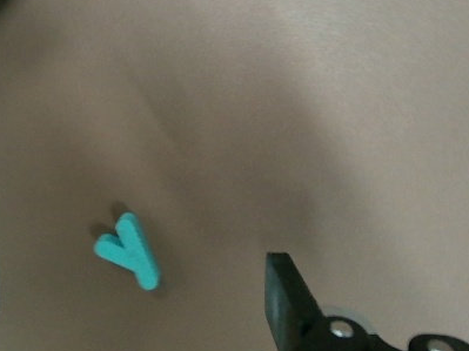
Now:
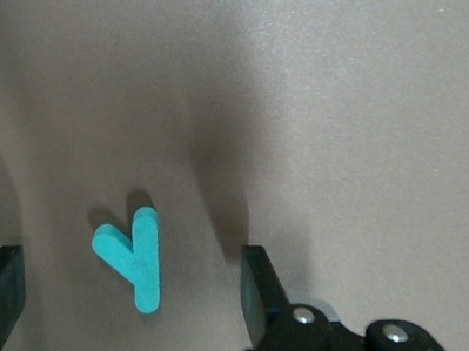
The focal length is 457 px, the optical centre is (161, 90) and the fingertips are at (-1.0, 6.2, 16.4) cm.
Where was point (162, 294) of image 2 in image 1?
[160, 273]
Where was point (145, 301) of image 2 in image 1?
[147, 281]
